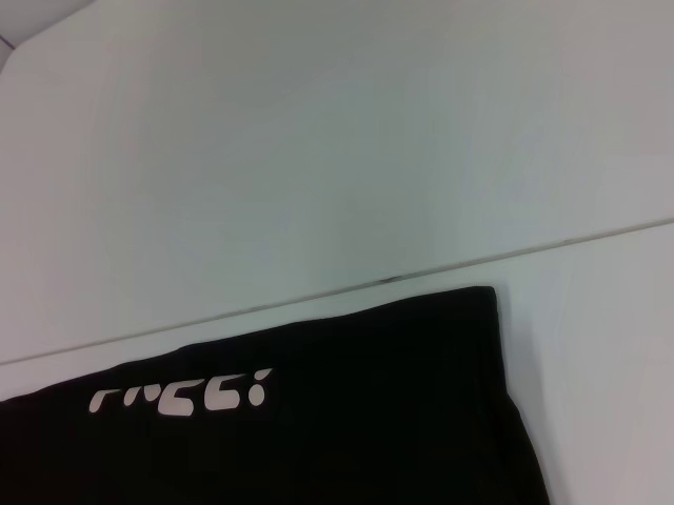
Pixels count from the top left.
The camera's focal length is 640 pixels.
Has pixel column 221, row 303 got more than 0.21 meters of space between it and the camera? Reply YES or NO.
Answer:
YES
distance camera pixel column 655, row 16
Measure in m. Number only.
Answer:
0.417
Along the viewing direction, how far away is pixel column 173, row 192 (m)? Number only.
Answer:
0.603
